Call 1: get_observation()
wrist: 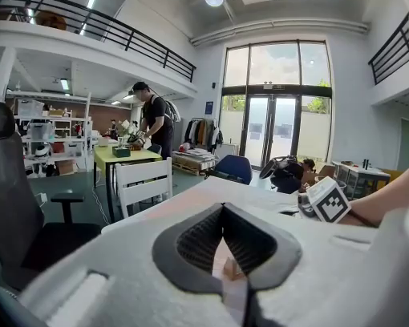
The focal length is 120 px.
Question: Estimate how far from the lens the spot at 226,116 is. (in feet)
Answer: 12.8 ft

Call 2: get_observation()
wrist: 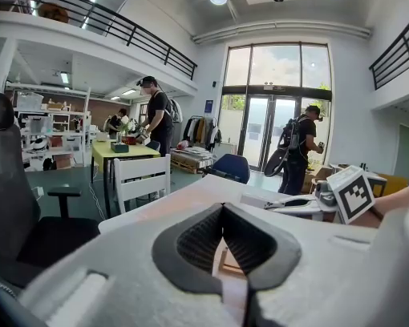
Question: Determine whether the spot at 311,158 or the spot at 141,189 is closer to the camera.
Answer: the spot at 141,189

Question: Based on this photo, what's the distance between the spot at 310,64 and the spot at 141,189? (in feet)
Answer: 15.6 ft

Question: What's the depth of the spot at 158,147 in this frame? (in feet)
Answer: 5.1 ft

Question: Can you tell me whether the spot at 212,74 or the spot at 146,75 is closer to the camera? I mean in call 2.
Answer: the spot at 146,75

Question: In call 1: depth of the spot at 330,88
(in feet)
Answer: 5.9 ft

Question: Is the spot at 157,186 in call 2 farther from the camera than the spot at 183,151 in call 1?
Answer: no

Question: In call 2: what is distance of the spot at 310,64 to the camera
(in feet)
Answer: 6.5 ft

